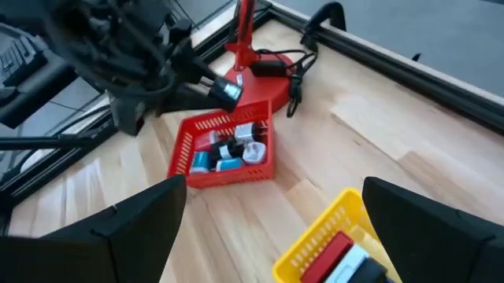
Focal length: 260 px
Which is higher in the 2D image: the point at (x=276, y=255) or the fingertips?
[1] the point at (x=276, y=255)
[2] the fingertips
[2]
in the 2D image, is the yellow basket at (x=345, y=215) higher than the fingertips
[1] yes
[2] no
[2]
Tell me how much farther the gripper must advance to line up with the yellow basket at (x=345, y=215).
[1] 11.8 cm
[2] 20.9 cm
[1]
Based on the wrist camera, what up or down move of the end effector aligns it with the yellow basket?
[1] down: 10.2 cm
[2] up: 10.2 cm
[1]
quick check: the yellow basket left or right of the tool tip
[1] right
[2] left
[1]
